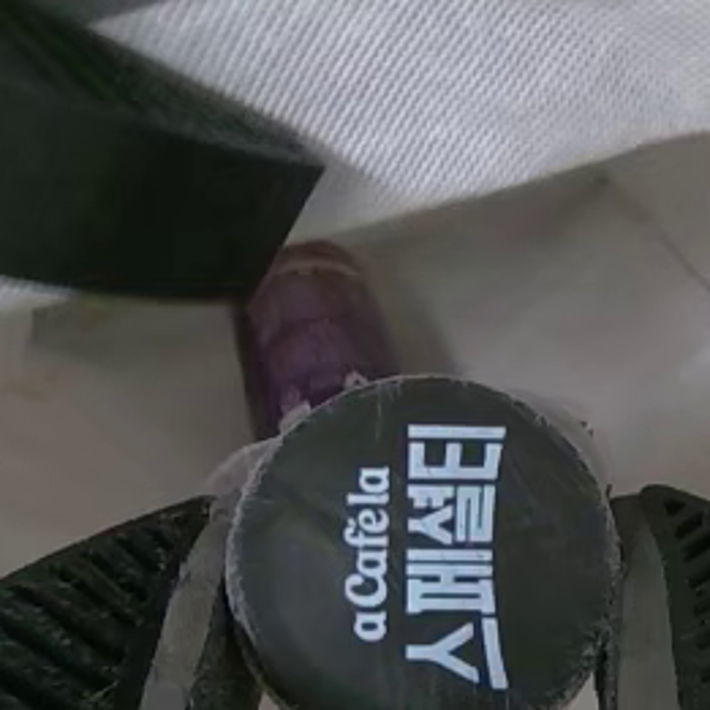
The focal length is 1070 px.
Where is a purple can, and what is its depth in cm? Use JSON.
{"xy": [308, 333], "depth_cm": 39.0}
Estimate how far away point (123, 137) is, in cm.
11.6
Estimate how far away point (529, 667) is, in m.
0.10
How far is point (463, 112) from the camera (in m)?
0.15
